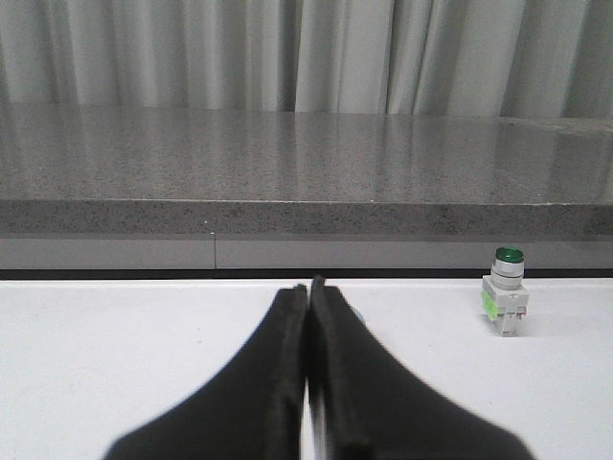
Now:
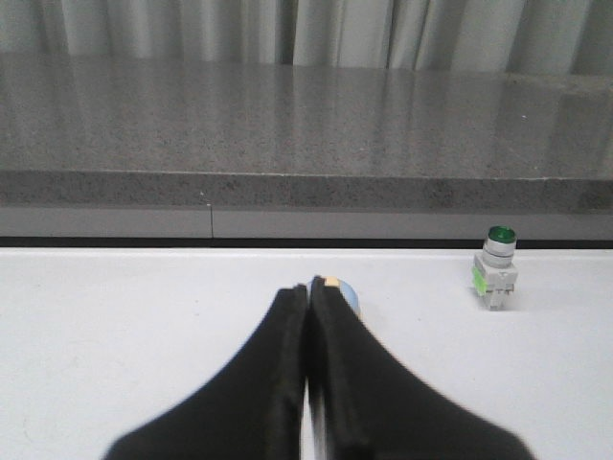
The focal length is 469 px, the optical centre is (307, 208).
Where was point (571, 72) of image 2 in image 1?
[564, 116]
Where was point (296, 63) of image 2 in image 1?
[297, 110]
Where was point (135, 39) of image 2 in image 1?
[142, 90]
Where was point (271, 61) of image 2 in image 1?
[273, 109]
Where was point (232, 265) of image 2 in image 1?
[235, 295]
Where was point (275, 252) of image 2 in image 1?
[279, 282]
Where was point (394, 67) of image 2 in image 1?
[392, 113]
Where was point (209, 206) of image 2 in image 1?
[213, 235]
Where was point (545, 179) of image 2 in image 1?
[549, 205]
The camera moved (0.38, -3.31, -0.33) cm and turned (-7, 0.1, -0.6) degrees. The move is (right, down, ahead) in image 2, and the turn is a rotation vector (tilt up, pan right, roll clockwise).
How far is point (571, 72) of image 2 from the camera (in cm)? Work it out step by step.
In image 1: (564, 116)
Lens distortion: small
Corrected for the turn = (564, 116) rotated by (7, -0.1, 0.6) degrees = (572, 58)
Shift in y = 58 - 72 = -14 px
Pixels from centre = 58 - 208 = -150 px
Depth = (focal length * move down - pixels from centre * move ahead) / shift = (469 * (-3.31) - (-150) * (-0.33)) / (-14) = (-1552.39 - 49.5) / (-14) = -1601.89 / (-14) = 114.4 cm
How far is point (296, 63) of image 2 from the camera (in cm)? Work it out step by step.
In image 1: (297, 110)
Lens distortion: small
Corrected for the turn = (297, 110) rotated by (7, -0.1, 0.6) degrees = (297, 48)
Shift in y = 48 - 63 = -15 px
Pixels from centre = 48 - 208 = -160 px
Depth = (focal length * move down - pixels from centre * move ahead) / shift = (469 * (-3.31) - (-160) * (-0.33)) / (-15) = (-1552.39 - 52.8) / (-15) = -1605.19 / (-15) = 107.0 cm
